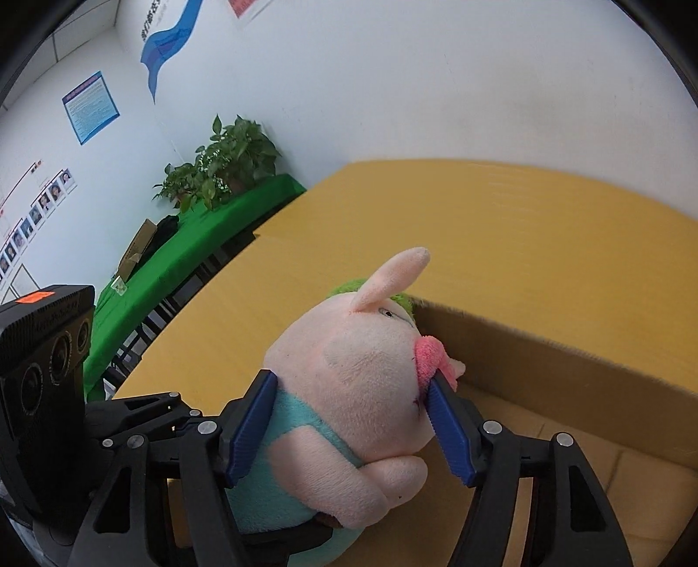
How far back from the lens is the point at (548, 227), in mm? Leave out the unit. 281
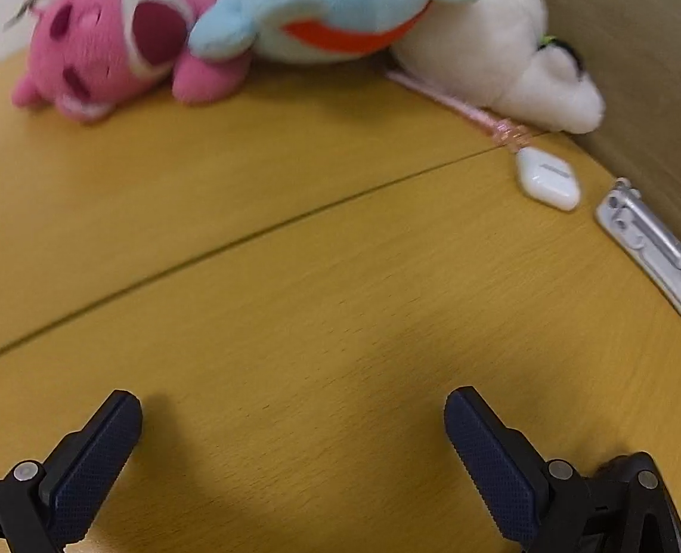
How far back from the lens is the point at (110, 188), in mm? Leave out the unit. 169
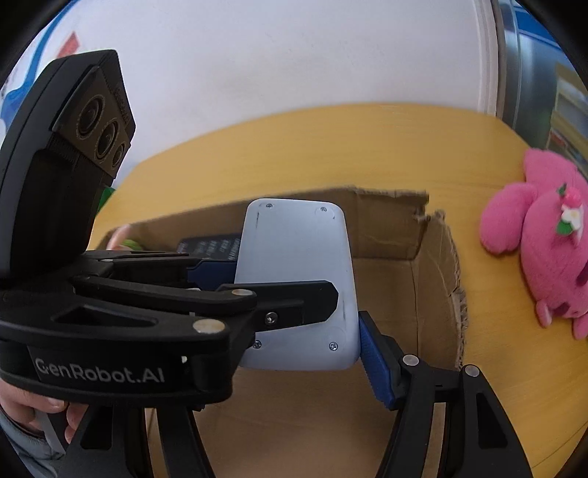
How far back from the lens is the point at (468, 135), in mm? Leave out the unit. 323
